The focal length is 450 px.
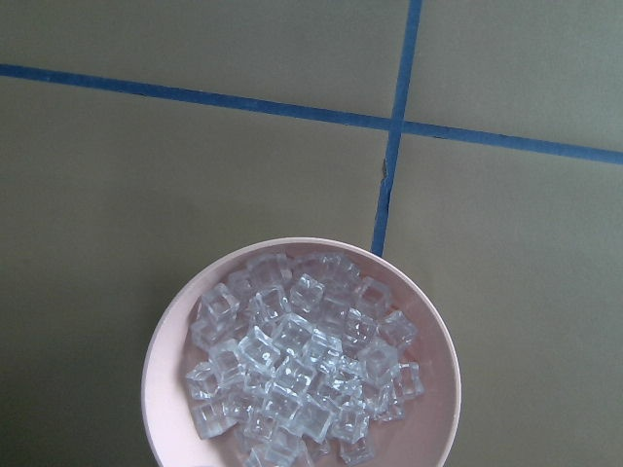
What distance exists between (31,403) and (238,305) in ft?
0.71

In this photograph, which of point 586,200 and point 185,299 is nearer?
point 185,299

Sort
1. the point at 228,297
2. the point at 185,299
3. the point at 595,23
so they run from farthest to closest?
the point at 595,23, the point at 228,297, the point at 185,299

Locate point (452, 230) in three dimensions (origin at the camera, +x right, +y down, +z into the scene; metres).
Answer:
(0.117, -0.002, 0.378)

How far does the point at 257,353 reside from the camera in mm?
324

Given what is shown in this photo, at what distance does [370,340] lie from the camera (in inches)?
12.96

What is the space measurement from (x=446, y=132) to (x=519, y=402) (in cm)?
23.8

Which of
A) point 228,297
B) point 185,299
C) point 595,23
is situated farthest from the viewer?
point 595,23

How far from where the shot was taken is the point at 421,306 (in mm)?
296

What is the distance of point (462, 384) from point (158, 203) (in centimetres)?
30.0

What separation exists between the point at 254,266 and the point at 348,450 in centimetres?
15.7

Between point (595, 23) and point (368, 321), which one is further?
point (595, 23)

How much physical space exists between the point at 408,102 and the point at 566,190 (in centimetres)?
15.1

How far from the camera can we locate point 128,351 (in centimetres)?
38.2

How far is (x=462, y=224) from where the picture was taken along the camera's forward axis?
0.38 m

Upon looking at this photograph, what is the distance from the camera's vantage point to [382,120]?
37.3 centimetres

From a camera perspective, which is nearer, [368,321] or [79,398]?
[368,321]

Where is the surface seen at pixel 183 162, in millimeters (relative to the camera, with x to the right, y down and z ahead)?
(-108, -58, 375)

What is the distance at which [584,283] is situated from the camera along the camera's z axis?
38.1 cm

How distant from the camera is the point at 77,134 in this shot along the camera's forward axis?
1.225 ft

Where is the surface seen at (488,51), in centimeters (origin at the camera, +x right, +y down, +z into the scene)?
(14.5, -14.9, 37.1)

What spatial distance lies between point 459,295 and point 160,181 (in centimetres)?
26.9

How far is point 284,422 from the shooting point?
12.89 inches
